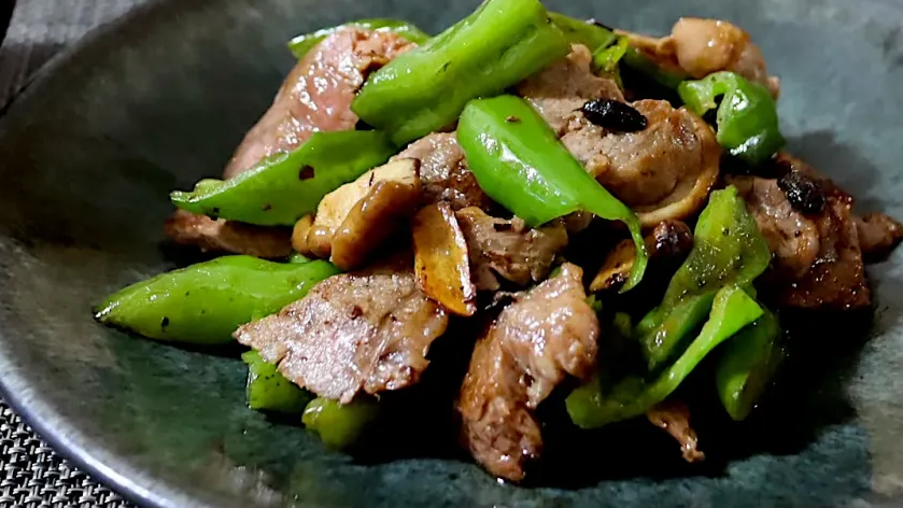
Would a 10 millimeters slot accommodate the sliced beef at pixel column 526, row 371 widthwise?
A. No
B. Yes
A. No
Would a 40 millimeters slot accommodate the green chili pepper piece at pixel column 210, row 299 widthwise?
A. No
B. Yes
B. Yes
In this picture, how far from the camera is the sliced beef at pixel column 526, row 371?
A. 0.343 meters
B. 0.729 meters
A. 0.343 meters
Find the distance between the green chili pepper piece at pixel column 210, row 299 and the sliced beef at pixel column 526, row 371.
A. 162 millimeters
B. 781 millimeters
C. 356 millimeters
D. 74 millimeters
D. 74 millimeters
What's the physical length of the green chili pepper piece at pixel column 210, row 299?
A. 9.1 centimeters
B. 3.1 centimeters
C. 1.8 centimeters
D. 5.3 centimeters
D. 5.3 centimeters
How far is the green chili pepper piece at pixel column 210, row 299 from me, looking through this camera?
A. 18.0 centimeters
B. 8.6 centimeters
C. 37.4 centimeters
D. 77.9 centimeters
C. 37.4 centimeters
